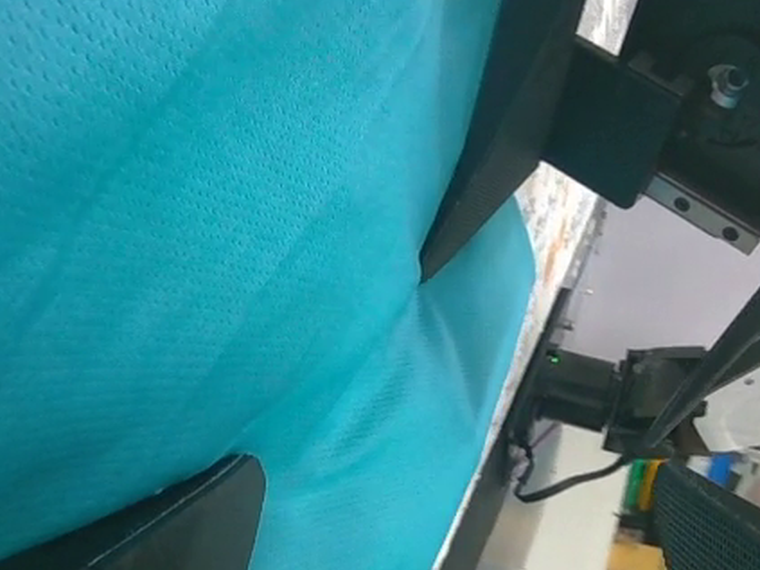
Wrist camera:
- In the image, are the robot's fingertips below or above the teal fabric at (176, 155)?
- In the image, the robot's fingertips are below the teal fabric at (176, 155).
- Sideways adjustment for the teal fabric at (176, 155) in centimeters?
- Probably 4.0 cm to the left.
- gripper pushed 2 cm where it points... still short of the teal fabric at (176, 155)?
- no
